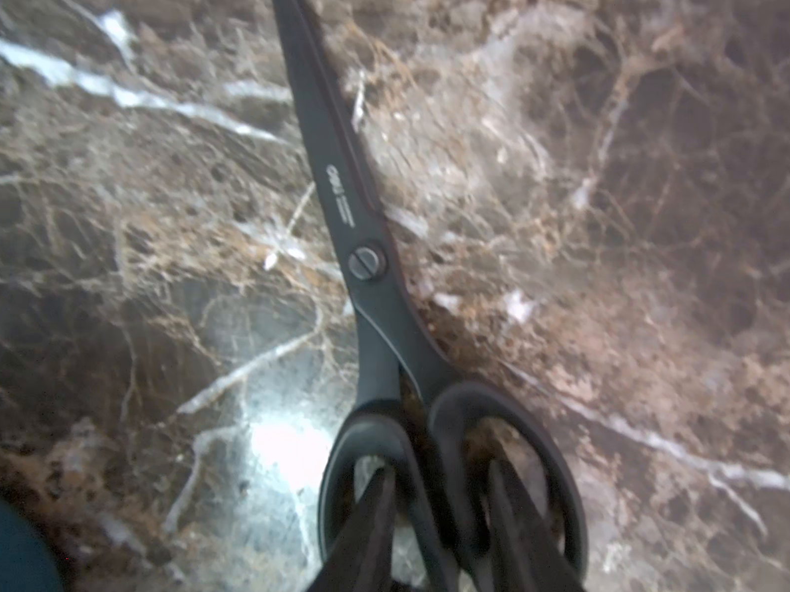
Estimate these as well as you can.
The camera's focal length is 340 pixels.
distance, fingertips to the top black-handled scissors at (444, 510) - 6 millimetres.
